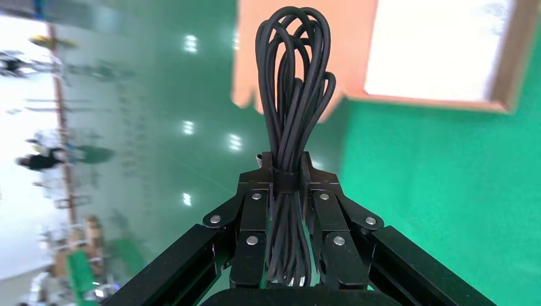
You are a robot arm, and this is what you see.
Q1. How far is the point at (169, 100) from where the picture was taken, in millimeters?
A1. 859 millimeters

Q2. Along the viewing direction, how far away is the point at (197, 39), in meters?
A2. 0.687 meters

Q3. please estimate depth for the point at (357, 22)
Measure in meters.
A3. 0.386 meters

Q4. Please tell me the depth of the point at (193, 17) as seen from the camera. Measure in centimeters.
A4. 68.2 centimeters

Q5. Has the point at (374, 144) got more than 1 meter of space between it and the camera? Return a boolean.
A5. False

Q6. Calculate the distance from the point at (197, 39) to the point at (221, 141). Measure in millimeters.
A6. 260 millimeters

